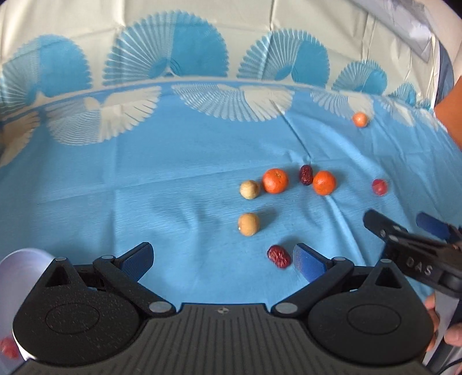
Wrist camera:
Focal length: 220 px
With the wrinkly red date at pixel x=279, y=256 as the goal, is the required motion of the small orange at pixel x=359, y=119 to the left or to the right in the image?

Left.

Relative to the small orange at pixel x=359, y=119, which way is the pale round fruit at pixel x=249, y=189 in the photo: right or left?

Left.

Measured from the camera's view, what's the offset of the blue cloth at pixel x=144, y=179 from the small orange at pixel x=359, y=119 in left/right, up/down and forward/back? Give it in inches.

Left: 16.7 in, then down: 5.9 in, then back: 4.7 in.

